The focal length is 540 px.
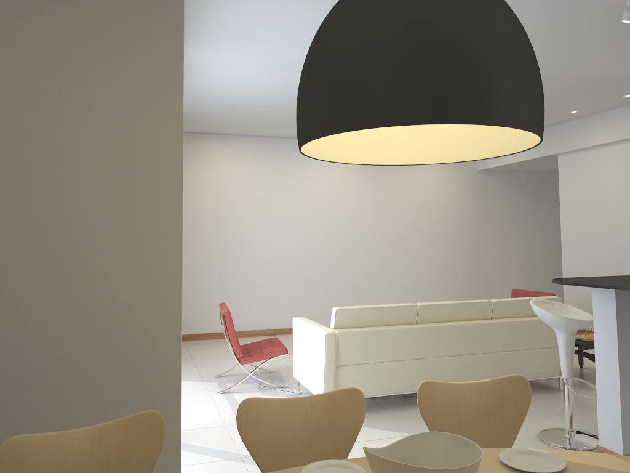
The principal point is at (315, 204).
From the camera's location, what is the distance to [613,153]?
7315 mm

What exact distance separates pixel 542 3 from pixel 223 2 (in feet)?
7.62

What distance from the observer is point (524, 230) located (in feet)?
33.8

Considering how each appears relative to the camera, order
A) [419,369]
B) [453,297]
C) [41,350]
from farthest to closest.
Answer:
[453,297]
[419,369]
[41,350]

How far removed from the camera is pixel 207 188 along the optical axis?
850cm

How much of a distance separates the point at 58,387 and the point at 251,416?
40.0 inches

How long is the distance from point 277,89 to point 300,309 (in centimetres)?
403

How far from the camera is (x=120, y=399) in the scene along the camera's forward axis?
8.28 feet

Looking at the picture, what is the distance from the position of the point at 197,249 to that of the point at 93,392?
595cm

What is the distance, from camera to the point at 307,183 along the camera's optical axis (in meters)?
9.02

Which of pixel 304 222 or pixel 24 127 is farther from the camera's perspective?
pixel 304 222

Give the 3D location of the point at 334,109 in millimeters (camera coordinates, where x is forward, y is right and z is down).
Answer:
(1147, 41, -199)

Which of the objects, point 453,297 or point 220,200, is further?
point 453,297

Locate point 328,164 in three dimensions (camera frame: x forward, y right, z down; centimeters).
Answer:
(916, 23, -67)

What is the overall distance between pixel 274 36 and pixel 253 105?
231 centimetres

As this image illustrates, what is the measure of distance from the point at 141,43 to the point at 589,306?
7.22m

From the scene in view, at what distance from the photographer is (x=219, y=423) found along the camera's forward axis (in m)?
4.47

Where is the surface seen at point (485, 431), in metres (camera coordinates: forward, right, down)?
(2.28, 0.71, 0.95)

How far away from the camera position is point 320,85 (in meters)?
1.19

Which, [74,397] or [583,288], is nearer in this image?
[74,397]

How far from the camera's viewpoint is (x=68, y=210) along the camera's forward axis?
251 cm

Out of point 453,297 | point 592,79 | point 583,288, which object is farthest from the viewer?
point 453,297

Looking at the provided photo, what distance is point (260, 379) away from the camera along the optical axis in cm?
587
